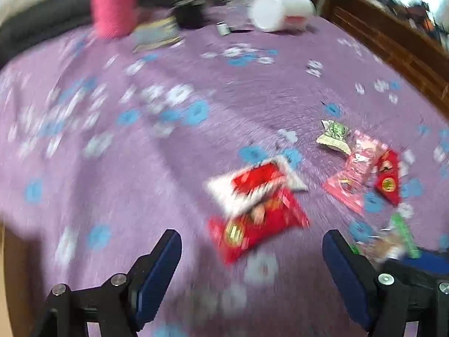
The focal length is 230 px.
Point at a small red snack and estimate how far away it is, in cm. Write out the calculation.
Pixel: (280, 212)
Endpoints: (216, 243), (298, 204)
Size in the image = sqrt((298 - 216)^2 + (243 - 204)^2) = 91 px
Actual size: about 6.7 cm
Distance from the camera = focal length * actual size / size in the image = 230 * 6.7 / 91 = 16.9 cm
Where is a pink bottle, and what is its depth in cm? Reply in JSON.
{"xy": [113, 1], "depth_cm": 25.9}
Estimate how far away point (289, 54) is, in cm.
33.9
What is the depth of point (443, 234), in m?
0.182
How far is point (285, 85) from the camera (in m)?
0.278
